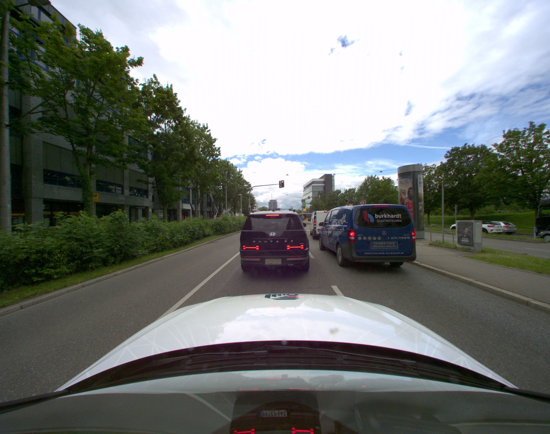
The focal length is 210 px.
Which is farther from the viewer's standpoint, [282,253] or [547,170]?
[547,170]

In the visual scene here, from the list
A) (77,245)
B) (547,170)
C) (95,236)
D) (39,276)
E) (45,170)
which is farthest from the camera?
(547,170)

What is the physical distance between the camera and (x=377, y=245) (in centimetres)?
546

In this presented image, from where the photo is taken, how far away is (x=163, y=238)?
9.67 metres

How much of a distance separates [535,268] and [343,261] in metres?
4.67

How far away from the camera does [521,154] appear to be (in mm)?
20692

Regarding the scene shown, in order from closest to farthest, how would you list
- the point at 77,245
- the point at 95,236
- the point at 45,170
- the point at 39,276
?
the point at 39,276, the point at 77,245, the point at 95,236, the point at 45,170

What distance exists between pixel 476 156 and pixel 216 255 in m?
41.4

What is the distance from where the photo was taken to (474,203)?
107ft

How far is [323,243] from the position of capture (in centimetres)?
918

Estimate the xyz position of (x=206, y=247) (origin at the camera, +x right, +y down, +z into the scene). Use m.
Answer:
(-4.09, 1.76, 11.66)

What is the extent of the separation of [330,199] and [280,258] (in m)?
63.4

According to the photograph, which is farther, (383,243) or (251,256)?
(383,243)

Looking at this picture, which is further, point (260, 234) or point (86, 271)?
point (86, 271)

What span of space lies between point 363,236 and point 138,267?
286 inches

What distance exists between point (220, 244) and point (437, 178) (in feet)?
114

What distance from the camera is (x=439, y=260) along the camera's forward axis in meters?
6.46

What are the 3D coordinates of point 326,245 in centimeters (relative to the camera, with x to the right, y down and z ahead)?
(194, 118, 837)

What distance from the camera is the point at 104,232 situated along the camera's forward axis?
24.5ft

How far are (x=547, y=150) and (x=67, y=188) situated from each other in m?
41.5

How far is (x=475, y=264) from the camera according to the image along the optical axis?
5826 millimetres

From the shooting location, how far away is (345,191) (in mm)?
60502

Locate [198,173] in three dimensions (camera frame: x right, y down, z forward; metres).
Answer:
(-10.82, -5.59, 27.71)
